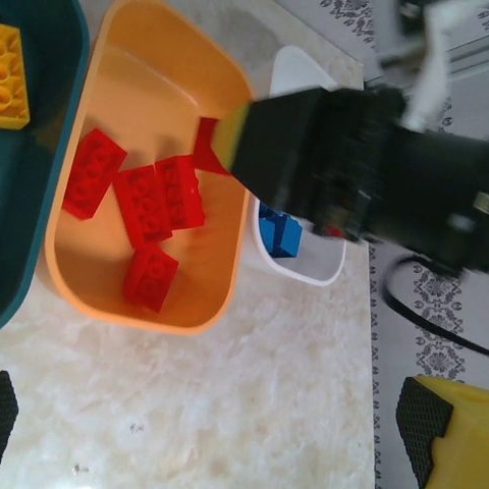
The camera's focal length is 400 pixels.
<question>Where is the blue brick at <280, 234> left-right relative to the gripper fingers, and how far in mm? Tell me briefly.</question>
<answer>About 82 mm right, I think.</answer>
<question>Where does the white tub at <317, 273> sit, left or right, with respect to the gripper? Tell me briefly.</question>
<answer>Right.</answer>
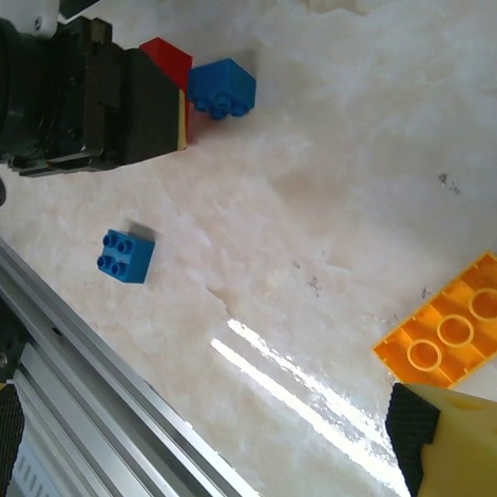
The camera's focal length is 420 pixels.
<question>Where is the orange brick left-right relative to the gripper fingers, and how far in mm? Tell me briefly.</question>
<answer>About 104 mm right, I think.</answer>
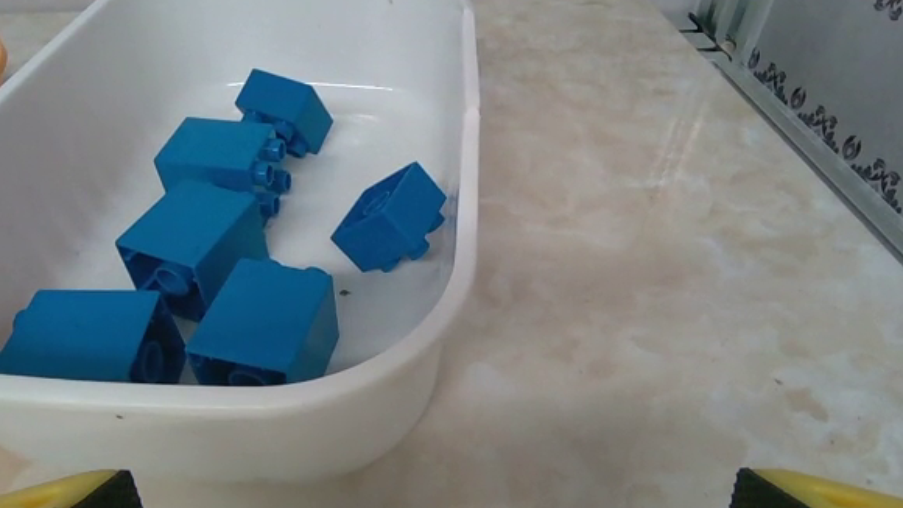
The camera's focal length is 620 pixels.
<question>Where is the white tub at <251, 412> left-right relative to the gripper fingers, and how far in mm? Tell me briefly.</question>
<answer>About 39 mm left, I think.</answer>
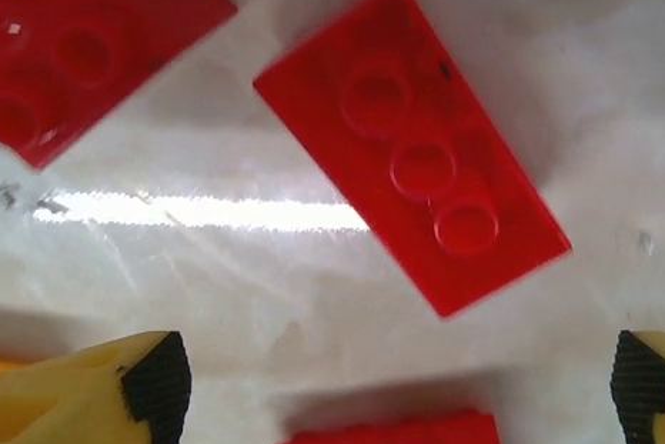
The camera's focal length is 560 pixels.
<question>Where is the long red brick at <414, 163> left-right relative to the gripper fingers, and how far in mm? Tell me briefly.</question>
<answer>About 2 mm right, I think.</answer>
